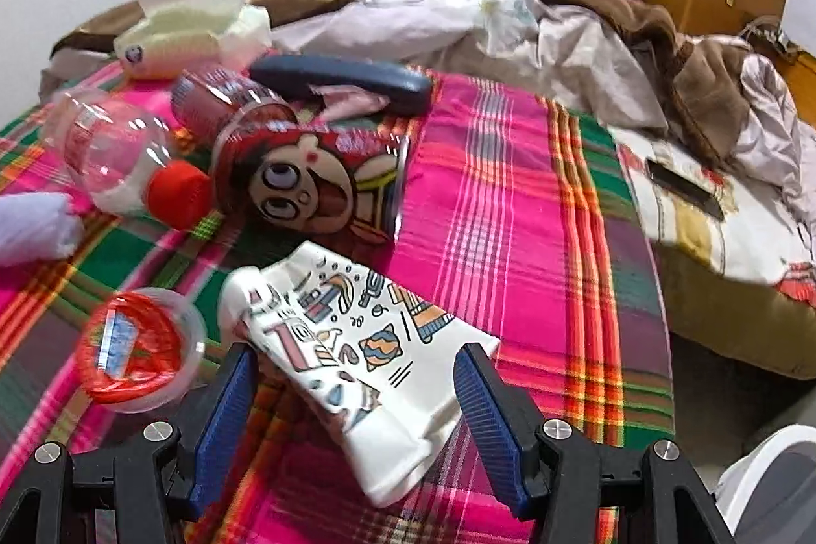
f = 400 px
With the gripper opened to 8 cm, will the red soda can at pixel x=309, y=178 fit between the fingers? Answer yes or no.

yes

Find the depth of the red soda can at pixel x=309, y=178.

16.1 cm

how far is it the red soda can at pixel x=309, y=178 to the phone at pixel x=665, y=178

59.2 cm

